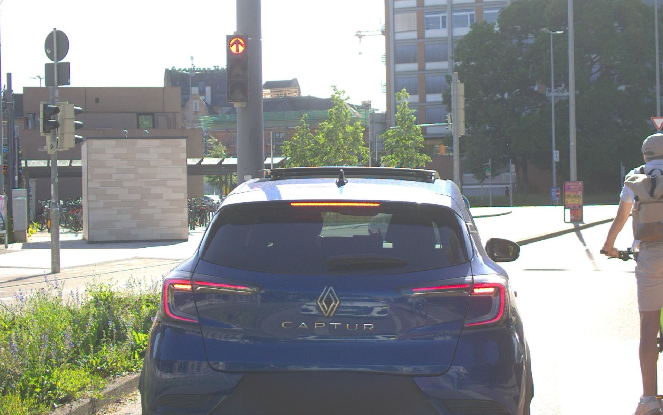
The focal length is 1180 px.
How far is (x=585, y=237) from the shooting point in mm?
31011

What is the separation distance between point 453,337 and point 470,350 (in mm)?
92

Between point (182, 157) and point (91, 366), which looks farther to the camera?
point (182, 157)

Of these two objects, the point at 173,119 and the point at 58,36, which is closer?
the point at 58,36

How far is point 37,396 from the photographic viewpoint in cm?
748

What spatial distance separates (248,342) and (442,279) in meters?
0.87

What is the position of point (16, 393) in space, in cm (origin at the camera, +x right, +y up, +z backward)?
(-200, -121, -757)

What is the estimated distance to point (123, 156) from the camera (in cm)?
3224

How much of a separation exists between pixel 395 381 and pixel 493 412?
419 mm

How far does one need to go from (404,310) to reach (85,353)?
4826 mm

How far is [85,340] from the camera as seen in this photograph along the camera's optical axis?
930 cm

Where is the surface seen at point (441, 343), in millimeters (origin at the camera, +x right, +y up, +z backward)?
(474, -585, -4982)

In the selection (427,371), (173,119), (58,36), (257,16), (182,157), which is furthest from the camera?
(173,119)

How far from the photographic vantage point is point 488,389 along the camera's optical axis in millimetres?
4938

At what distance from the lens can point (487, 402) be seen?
4922 mm

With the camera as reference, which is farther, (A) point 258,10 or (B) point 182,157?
(B) point 182,157

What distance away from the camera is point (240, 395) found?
497 cm

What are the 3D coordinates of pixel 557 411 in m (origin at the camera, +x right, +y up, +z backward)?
(1.56, -1.41, -8.06)

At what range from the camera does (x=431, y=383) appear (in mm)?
4872

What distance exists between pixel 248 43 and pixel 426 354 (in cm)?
961

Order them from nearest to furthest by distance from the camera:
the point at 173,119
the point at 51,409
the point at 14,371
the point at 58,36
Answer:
the point at 51,409 → the point at 14,371 → the point at 58,36 → the point at 173,119

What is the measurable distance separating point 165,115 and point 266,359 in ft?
218

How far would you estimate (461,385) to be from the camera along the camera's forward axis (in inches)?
194
